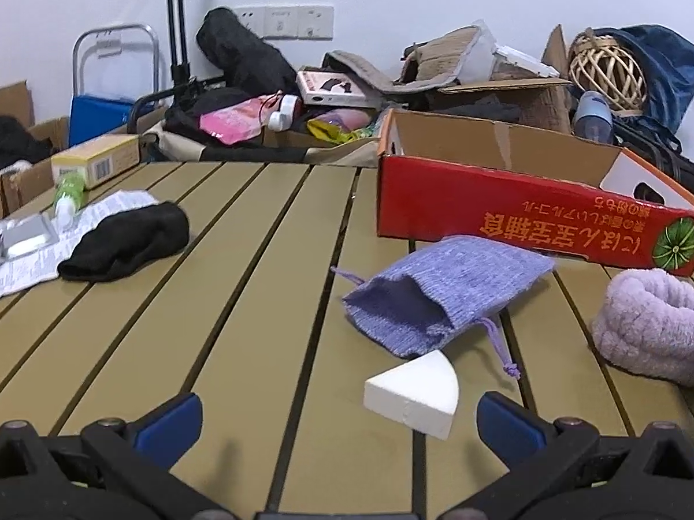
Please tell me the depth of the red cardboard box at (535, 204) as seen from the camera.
Looks like 31.9 cm.
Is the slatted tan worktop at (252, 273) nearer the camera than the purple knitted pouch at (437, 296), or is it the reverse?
That would be the purple knitted pouch.
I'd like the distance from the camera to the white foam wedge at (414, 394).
Approximately 18.7 cm.
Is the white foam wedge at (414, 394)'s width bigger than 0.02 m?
Yes
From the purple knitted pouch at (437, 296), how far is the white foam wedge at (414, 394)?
Just about 5.1 cm.
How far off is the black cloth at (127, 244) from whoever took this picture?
That's 30.4 cm.
